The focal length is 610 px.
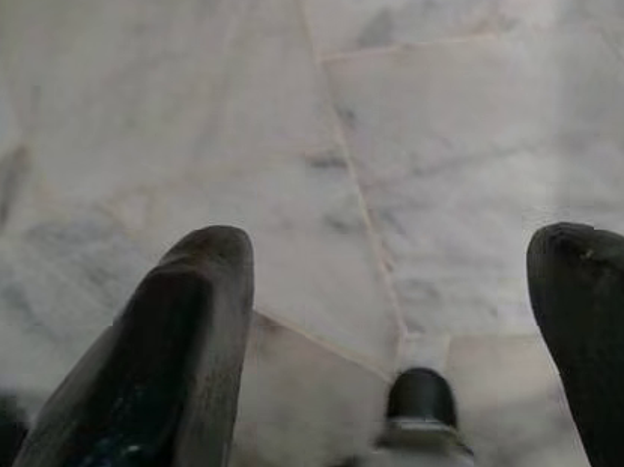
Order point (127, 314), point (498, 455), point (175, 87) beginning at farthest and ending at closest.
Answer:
point (175, 87)
point (498, 455)
point (127, 314)

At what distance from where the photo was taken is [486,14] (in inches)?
26.47

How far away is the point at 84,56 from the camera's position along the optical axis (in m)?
0.79

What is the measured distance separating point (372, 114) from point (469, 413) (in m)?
0.33

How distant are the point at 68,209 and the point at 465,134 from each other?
0.48 metres

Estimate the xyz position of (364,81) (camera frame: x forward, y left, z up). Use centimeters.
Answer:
(68.6, -5.9, 17.2)

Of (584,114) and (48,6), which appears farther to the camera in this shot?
(48,6)

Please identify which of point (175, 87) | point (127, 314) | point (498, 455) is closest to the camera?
point (127, 314)

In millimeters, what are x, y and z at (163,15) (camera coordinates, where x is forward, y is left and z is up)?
(771, 192, 280)

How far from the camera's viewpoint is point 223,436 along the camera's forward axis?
0.08 metres

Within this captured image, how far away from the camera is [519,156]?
0.65 m

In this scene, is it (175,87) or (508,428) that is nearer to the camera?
(508,428)

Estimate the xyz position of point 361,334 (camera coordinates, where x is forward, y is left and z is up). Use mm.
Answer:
(655, -52, -107)

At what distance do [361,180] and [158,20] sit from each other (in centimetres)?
34.8

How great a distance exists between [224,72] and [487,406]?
0.47 m

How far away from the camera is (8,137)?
2.614ft

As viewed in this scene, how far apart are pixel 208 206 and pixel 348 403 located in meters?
0.27

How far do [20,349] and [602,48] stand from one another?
749 mm

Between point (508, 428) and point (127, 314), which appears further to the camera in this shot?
point (508, 428)

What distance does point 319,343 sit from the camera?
26.12 inches

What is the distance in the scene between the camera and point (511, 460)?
24.21 inches

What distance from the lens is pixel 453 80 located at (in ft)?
2.19

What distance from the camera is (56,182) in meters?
0.76
